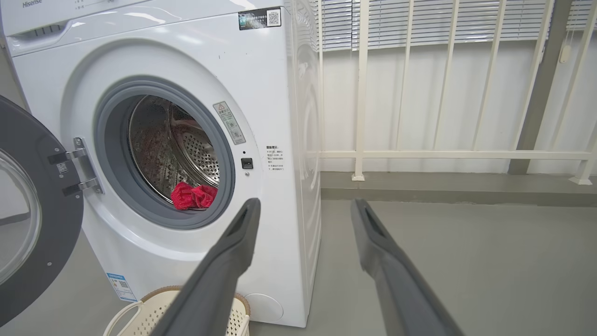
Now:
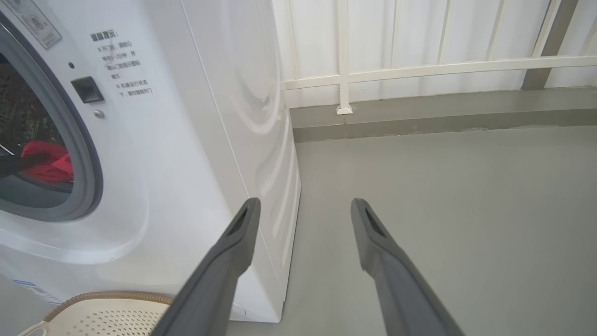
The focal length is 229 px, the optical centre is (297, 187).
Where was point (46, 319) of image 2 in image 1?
[142, 300]
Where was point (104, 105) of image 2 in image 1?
[252, 170]
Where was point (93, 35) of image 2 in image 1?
[267, 146]
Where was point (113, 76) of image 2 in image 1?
[268, 161]
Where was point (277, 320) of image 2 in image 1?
[303, 325]
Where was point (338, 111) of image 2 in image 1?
[353, 178]
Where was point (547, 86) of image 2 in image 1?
[529, 172]
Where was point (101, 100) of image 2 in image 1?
[252, 168]
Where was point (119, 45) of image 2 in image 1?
[277, 151]
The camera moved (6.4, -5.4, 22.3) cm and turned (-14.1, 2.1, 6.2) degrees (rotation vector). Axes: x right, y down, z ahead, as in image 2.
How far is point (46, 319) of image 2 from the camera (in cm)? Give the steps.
Same point in image 1: (142, 300)
Lens distortion: too large to triangulate
Depth ≈ 38.2 cm
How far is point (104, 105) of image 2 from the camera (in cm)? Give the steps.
Same point in image 1: (252, 170)
Lens distortion: small
Without the rotation = (252, 170) rotated by (14.1, -2.1, -6.2) degrees = (236, 117)
Parallax in x = 236 − 104 = 132 px
Pixels from centre = 236 − 297 = -61 px
Depth = (focal length × move right − pixels from centre × move ahead) / parallax = (229 × 6.4 − (-61) × 22.3) / 132 = (1465.6 − (-1360.3)) / 132 = 2825.9 / 132 = 21.4 cm
